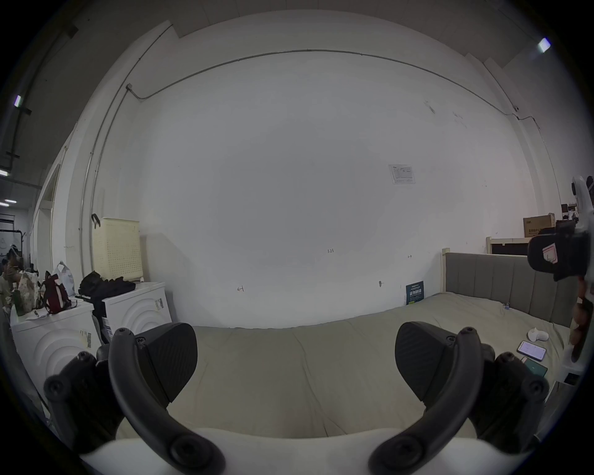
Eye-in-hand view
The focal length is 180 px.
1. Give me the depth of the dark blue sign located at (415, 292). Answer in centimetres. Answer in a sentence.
Looking through the camera, the dark blue sign located at (415, 292) is about 112.6 cm away.
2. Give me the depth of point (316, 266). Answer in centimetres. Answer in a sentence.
Looking through the camera, point (316, 266) is about 114.4 cm away.
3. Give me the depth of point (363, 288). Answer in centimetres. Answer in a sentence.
Looking through the camera, point (363, 288) is about 113.4 cm away.
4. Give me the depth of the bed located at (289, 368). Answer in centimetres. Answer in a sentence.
Looking through the camera, the bed located at (289, 368) is about 61.1 cm away.
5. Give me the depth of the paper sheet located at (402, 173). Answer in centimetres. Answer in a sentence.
Looking through the camera, the paper sheet located at (402, 173) is about 117.0 cm away.
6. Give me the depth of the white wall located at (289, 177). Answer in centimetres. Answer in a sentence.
Looking through the camera, the white wall located at (289, 177) is about 117.2 cm away.
